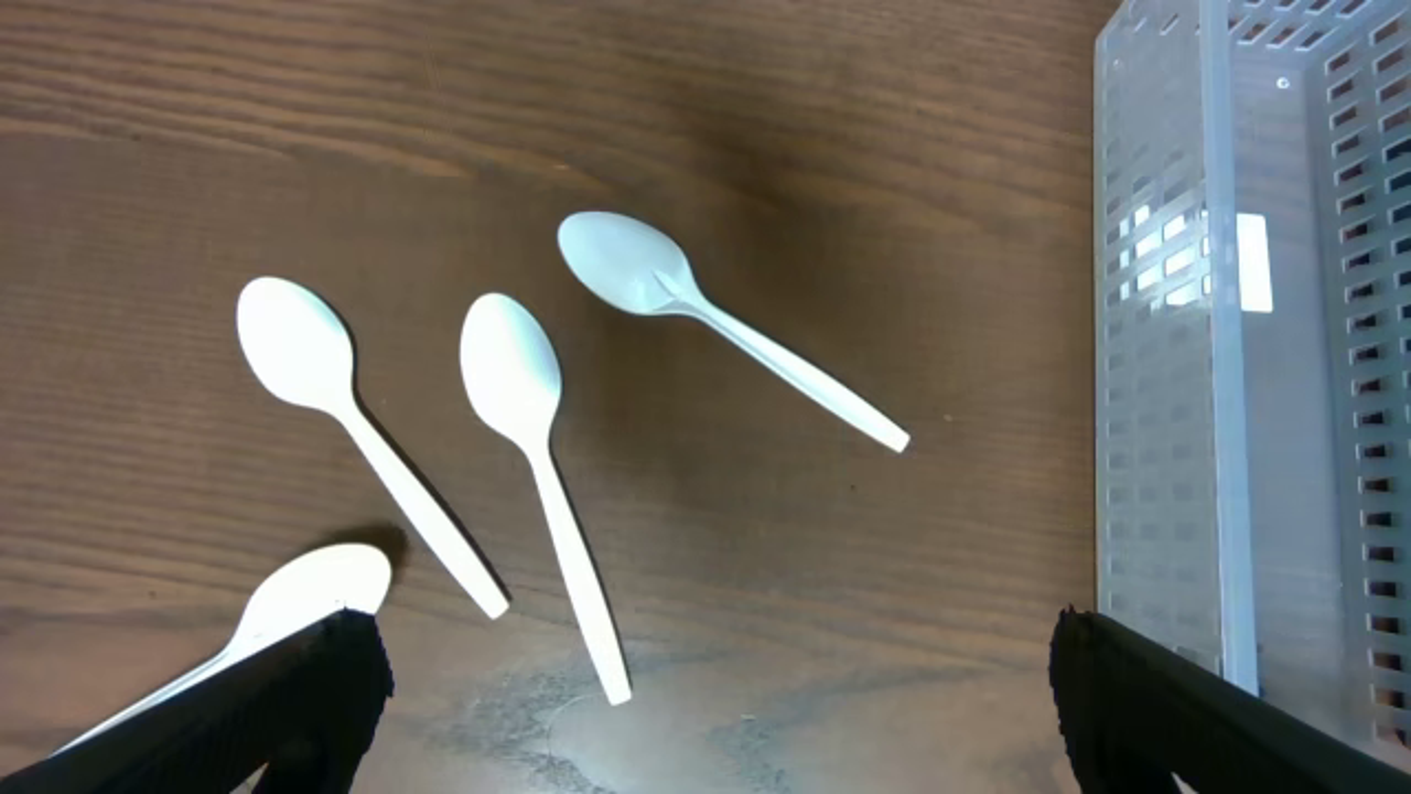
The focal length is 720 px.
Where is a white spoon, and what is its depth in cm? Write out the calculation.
Location: (512, 376)
Edge pixels: (486, 297), (621, 703)
Apparent size = sqrt((621 - 486)^2 + (703 - 297)^2) = 428 px
Physical size ≈ 16.8 cm
Depth = focal length * physical size / apparent size = 720 * 16.8 / 428 = 28.3 cm
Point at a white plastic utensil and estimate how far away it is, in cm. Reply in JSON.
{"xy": [296, 342], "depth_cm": 28.4}
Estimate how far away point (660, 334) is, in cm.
29.5
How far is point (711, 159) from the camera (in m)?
0.309
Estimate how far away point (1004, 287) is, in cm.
30.8
